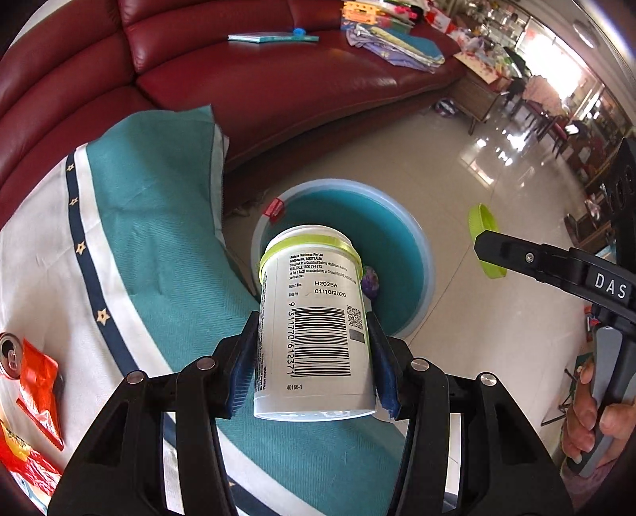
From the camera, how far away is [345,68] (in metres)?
0.577

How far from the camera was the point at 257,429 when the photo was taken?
0.492 feet

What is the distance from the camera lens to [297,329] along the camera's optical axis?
8.7 centimetres

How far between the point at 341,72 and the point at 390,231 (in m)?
0.541

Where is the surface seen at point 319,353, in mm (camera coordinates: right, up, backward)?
(3, -33, -81)

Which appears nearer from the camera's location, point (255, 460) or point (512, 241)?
point (512, 241)

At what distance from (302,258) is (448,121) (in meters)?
1.897

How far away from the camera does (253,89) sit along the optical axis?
45.0cm

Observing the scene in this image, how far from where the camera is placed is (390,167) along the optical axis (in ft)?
3.266

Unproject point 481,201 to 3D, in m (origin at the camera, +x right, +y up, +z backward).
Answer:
(0.914, 0.304, -1.043)

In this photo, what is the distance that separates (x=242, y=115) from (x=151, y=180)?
28.2 cm

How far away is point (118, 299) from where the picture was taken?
0.558 ft

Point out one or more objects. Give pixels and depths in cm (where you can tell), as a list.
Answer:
- lid (476, 220): 13.6 cm
- blue bucket (421, 246): 31.2 cm
- white supplement jar (314, 326): 8.7 cm
- drink can (10, 353)

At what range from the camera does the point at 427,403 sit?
0.055 meters

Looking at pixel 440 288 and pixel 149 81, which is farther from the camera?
pixel 440 288

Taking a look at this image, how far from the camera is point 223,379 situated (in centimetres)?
7.0

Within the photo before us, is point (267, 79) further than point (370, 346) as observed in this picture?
Yes

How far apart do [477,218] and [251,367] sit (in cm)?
16.1
